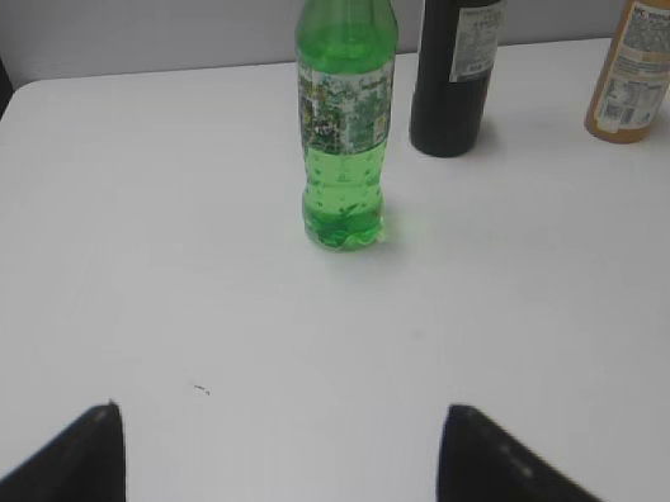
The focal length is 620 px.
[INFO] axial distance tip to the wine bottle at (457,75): 41.5 centimetres
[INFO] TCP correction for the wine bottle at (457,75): Right: 14.3 centimetres; up: 5.6 centimetres
